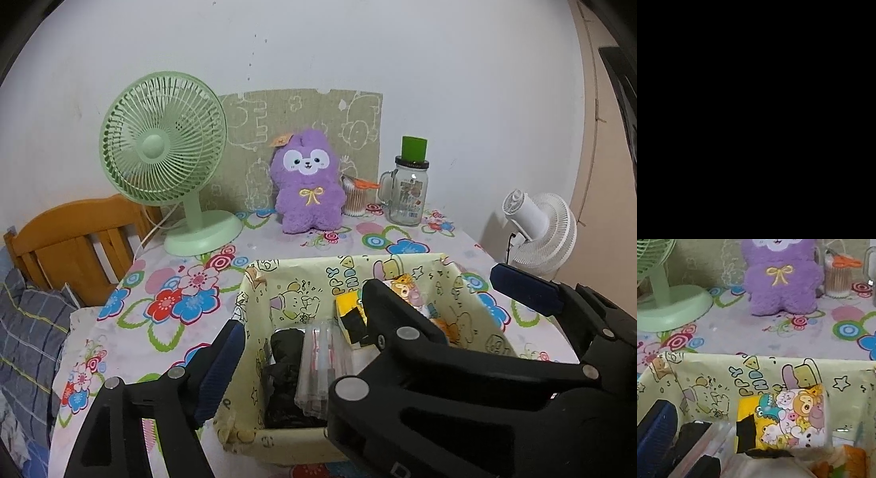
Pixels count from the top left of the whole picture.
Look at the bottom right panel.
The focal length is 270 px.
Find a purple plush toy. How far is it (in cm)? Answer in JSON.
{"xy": [781, 258], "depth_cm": 43.5}
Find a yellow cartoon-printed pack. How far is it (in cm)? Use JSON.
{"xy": [786, 416], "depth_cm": 18.7}
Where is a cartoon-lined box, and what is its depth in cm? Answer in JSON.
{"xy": [871, 375], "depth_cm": 19.4}
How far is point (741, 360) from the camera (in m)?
0.210
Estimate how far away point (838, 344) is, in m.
0.381
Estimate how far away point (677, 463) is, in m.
0.187
